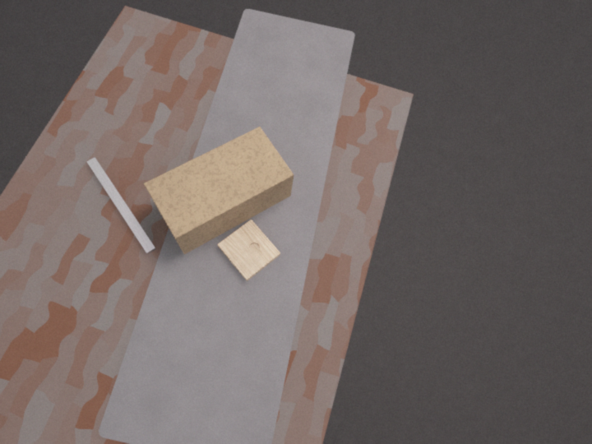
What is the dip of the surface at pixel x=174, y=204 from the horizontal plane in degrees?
0
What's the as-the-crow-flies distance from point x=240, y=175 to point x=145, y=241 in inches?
6
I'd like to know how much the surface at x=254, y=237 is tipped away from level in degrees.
0
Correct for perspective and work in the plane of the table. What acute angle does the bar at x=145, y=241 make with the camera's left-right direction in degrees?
53
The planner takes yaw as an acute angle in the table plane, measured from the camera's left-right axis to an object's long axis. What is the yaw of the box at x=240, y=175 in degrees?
33
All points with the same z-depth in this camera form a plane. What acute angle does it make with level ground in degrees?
22
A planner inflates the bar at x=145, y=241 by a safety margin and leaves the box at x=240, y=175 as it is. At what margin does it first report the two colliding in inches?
1
